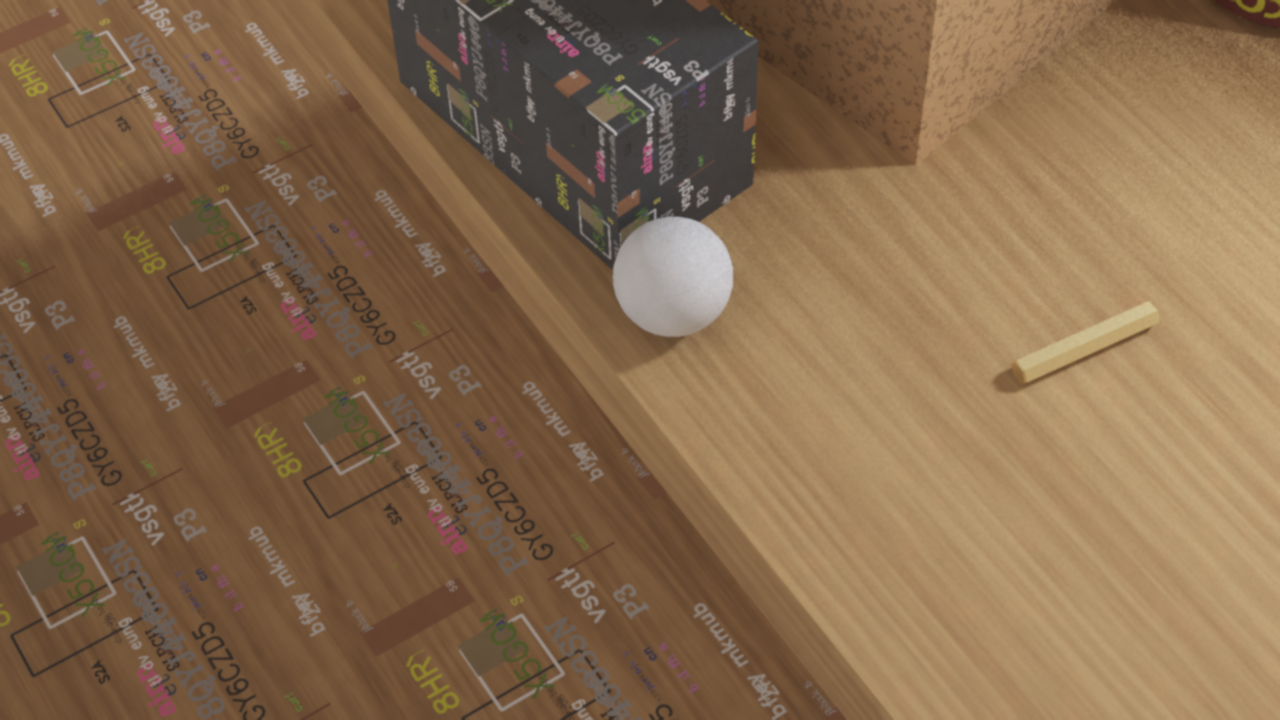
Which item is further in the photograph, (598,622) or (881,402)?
(598,622)

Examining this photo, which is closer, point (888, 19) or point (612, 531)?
point (888, 19)

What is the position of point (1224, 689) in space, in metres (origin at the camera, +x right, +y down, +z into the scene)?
(0.174, 0.098, 0.631)

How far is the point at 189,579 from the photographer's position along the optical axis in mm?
1549

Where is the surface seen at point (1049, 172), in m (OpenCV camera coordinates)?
(0.146, -0.067, 0.753)

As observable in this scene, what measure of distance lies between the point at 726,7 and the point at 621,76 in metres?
0.115

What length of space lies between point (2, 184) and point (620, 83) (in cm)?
122.1

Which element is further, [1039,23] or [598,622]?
[598,622]

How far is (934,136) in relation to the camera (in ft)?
2.471

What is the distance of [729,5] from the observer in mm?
783

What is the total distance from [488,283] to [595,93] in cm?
103.3

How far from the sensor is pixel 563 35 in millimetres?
696

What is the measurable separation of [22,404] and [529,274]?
1.017 meters

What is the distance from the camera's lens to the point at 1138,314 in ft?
2.311

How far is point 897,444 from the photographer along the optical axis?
685mm

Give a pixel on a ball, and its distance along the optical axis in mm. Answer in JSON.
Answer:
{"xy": [673, 276], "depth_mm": 683}

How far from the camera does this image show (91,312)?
1697 millimetres

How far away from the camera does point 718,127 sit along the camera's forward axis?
71.0 centimetres
